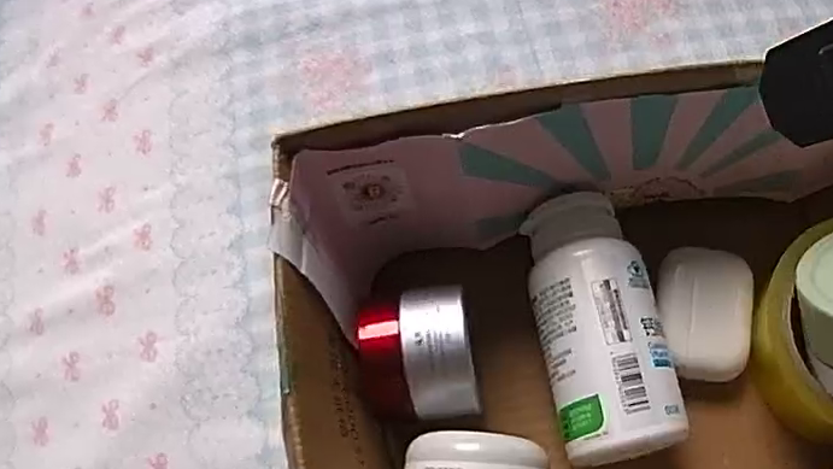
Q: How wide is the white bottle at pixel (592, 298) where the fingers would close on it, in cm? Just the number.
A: 4.6
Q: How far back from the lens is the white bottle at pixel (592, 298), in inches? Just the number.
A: 11.0
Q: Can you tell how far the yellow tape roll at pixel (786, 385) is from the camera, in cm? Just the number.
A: 27.6
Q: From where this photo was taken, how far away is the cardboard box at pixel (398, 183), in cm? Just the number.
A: 28.1
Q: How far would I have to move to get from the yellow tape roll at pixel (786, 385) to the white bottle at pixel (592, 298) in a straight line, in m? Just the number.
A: 0.085
